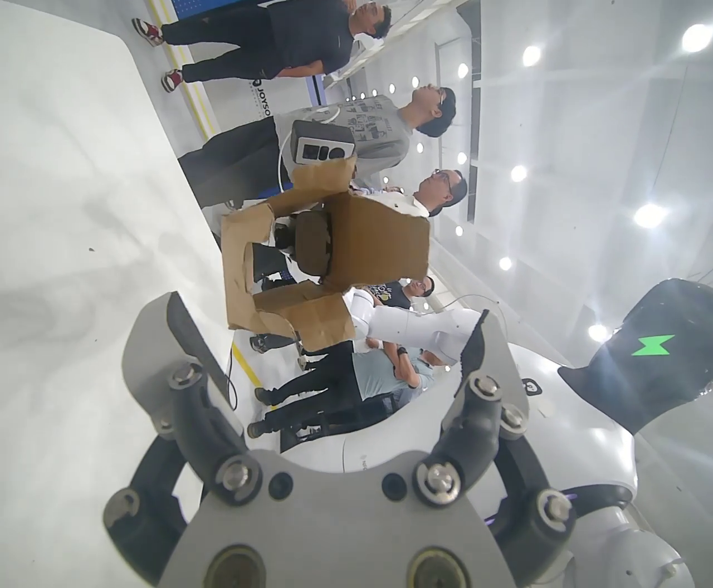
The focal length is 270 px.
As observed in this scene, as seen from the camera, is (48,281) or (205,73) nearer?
(48,281)

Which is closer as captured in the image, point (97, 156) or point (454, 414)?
point (454, 414)

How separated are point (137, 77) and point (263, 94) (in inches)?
92.95

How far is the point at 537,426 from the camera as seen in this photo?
1.170 feet

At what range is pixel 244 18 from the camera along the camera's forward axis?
5.366ft

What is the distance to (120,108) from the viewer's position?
390mm

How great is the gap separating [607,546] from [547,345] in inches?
160.39

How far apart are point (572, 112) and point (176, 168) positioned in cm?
338.5

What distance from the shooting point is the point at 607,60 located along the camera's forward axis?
1829 millimetres

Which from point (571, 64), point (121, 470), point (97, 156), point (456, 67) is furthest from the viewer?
point (456, 67)

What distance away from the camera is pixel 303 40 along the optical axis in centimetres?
170.7

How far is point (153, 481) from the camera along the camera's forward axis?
0.218 ft

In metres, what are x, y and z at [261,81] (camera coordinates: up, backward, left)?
(1.926, -2.266, 0.700)

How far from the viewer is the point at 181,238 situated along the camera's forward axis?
50.3 cm

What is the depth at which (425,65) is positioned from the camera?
158.49 inches

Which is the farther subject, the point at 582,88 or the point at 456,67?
the point at 456,67

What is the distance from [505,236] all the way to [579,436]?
4.027 meters

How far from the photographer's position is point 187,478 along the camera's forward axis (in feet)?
1.167

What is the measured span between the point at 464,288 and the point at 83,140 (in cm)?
508.2

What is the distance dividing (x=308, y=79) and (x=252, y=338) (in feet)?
7.798

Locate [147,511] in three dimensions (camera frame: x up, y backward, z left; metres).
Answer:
(-0.051, -0.059, 0.046)

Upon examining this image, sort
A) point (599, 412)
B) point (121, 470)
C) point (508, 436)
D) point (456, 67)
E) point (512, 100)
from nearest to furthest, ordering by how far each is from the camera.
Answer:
point (508, 436) < point (121, 470) < point (599, 412) < point (512, 100) < point (456, 67)

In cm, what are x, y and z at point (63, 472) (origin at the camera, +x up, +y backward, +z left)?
(-14.6, -20.0, 23.3)
